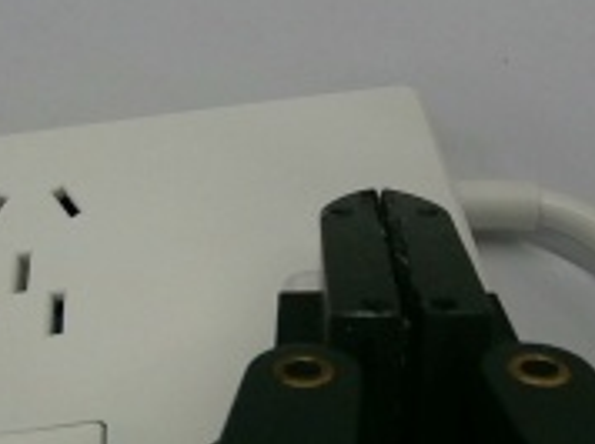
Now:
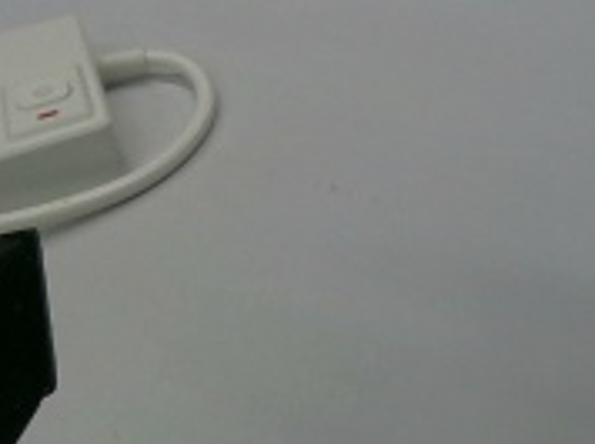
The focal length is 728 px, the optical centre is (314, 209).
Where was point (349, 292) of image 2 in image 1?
out of view
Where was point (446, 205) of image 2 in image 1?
out of view
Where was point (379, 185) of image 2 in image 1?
out of view
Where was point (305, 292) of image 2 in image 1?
out of view
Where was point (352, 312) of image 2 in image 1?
out of view
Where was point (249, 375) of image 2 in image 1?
out of view
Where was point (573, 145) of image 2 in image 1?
out of view
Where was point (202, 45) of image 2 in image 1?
out of view
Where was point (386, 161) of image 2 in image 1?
out of view
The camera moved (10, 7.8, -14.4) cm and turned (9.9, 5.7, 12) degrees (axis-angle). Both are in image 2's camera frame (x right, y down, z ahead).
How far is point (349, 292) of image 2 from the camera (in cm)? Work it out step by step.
Match in image 1: out of view, so can't triangulate
Depth ≈ 20.5 cm
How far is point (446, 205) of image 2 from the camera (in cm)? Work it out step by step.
Match in image 1: out of view, so can't triangulate
Depth ≈ 22.6 cm
